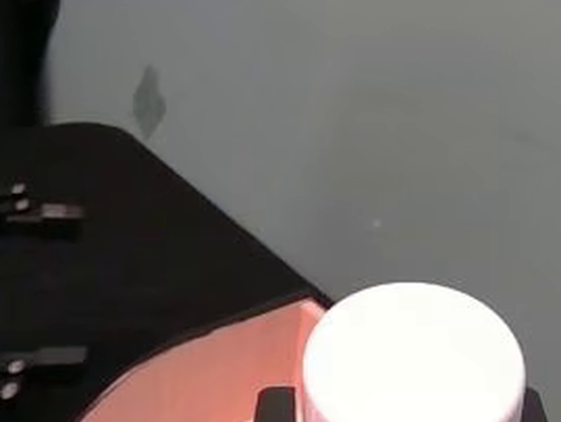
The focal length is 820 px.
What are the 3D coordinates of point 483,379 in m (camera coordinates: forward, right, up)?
(0.124, 0.031, -0.026)

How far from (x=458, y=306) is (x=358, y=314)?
1.7cm

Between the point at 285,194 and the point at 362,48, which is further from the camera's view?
the point at 285,194

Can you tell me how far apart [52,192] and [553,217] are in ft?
1.48

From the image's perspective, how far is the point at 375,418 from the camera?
0.391ft

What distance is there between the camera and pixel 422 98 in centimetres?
50.0

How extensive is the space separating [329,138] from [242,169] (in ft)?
0.43

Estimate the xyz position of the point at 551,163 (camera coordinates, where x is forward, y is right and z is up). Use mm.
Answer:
(427, 146, 26)

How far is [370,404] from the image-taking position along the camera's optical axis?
12.1 cm

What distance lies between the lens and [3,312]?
1.857 ft

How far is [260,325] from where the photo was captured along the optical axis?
1.137 feet

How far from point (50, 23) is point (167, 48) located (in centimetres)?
29.2

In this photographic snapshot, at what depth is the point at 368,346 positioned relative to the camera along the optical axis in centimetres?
13.2

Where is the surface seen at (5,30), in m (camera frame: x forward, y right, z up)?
(0.949, -0.310, 0.206)

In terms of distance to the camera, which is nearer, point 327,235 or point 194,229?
point 327,235

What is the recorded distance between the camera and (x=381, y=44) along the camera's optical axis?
0.52 m

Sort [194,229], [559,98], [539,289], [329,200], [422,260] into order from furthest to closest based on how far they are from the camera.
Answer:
[194,229]
[329,200]
[422,260]
[539,289]
[559,98]

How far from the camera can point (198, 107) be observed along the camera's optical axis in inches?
29.06

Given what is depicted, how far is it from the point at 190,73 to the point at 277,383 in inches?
16.79

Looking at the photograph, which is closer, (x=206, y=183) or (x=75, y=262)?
(x=75, y=262)

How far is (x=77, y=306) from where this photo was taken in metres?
0.58

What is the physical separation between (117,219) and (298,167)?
16.8 centimetres

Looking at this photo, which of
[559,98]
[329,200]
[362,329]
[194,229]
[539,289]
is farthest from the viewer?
[194,229]
